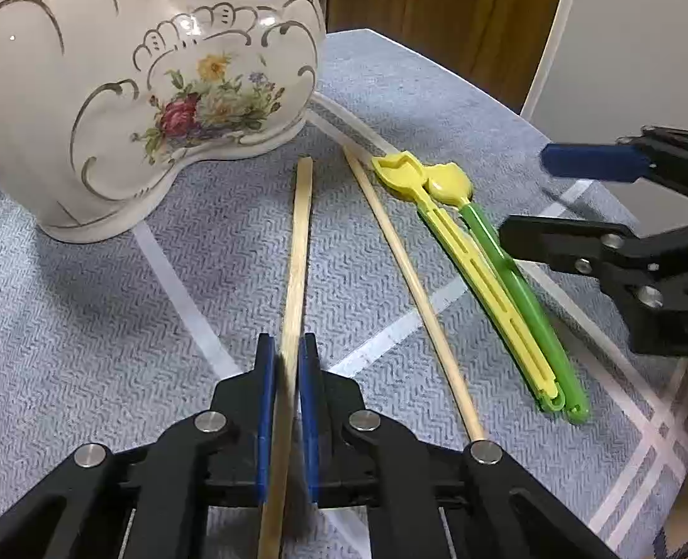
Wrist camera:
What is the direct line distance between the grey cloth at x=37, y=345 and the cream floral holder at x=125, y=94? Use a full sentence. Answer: In the real scene, the grey cloth at x=37, y=345 and the cream floral holder at x=125, y=94 are separated by 0.101 m, point to point.
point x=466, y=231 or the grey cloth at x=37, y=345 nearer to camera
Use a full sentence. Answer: Of point x=466, y=231 and the grey cloth at x=37, y=345, the one in front from the camera's view is the grey cloth at x=37, y=345.
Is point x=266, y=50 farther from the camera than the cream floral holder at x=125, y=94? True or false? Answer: True
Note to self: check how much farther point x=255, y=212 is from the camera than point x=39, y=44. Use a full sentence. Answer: In this image, point x=255, y=212 is behind point x=39, y=44 by roughly 0.095 m.
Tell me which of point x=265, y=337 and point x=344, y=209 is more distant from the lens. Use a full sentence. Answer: Of point x=265, y=337 and point x=344, y=209, the one with the larger depth is point x=344, y=209.
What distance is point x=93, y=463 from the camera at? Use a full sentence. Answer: From the viewpoint of this photo, point x=93, y=463 is 0.057 m away.
